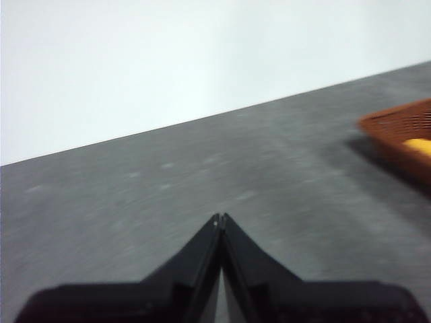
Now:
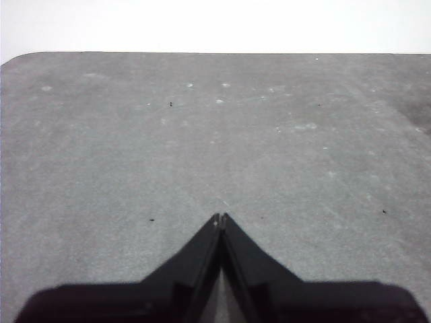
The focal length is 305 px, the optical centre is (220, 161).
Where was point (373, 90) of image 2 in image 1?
[294, 139]
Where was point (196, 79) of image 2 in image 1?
[139, 166]
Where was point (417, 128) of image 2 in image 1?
[335, 171]
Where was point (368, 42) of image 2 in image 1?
[281, 88]
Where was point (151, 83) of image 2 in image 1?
[97, 183]
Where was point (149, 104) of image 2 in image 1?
[100, 209]
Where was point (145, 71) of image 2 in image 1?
[88, 169]
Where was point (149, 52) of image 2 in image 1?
[87, 144]
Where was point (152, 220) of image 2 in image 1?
out of view
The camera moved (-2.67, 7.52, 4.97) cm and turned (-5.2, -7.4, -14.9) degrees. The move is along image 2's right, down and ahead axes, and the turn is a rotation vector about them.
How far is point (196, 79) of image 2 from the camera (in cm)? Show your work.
Match in image 1: (139, 166)
Lens distortion: small
Without the rotation = (139, 166) rotated by (5.2, 7.4, 14.9) degrees = (184, 123)
Parallax in y = 123 - 79 = 44 px
Pixels from centre = 123 - 161 = -38 px
Depth = (focal length · move down - pixels from centre · move ahead) / parallax = (305 · 7.52 - (-38) · 4.97) / 44 = (2293.6 - (-188.86)) / 44 = 2482.46 / 44 = 56.4 cm
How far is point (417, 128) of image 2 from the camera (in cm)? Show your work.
Match in image 1: (335, 171)
Lens distortion: small
Without the rotation = (335, 171) rotated by (5.2, 7.4, 14.9) degrees = (378, 180)
Parallax in y = 180 - 128 = 52 px
Pixels from centre = 180 - 161 = 19 px
Depth = (focal length · move down - pixels from centre · move ahead) / parallax = (305 · 7.52 - 19 · 4.97) / 52 = (2293.6 - 94.43) / 52 = 2199.17 / 52 = 42.3 cm
